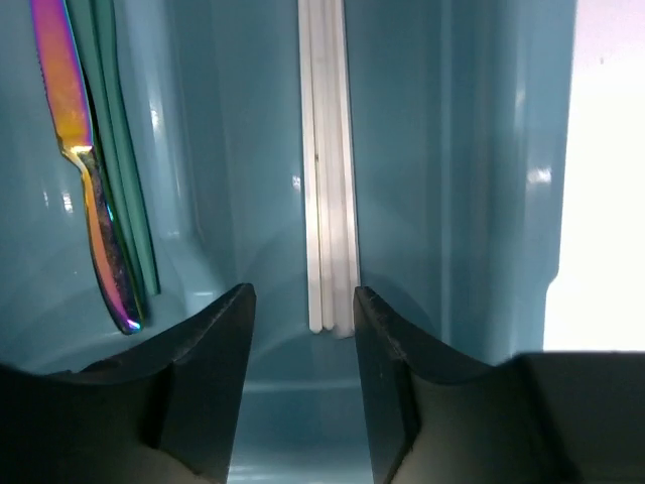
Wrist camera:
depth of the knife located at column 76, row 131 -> 190 mm
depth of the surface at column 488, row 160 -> 131 mm
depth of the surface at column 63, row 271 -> 212 mm
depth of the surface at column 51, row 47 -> 180 mm
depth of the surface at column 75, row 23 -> 181 mm
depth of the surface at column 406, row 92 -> 177 mm
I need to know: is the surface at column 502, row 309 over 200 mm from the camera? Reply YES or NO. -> NO
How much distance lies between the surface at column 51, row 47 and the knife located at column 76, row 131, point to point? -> 37 mm
